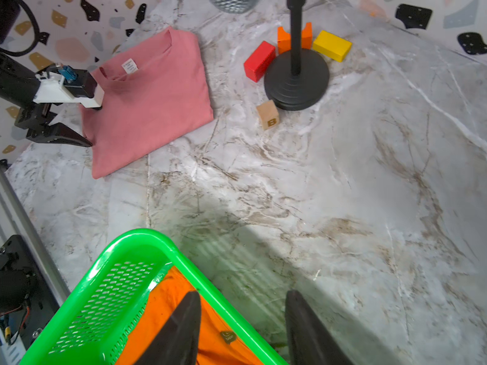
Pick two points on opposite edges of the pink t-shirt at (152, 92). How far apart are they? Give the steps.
True size ~ 28.5 cm
Endpoints: (83, 129), (203, 66)
Size in the image = sqrt((203 - 83)**2 + (129 - 66)**2) = 136 px
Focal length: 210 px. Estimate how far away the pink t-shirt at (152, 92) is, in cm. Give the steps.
Distance = focal length * true size / size in the image = 210 * 28.5 / 136 = 44.0 cm
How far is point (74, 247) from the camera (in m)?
0.39
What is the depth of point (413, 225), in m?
0.28
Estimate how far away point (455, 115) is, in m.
0.31
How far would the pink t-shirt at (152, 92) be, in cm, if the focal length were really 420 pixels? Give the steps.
Distance = focal length * true size / size in the image = 420 * 28.5 / 136 = 88.0 cm
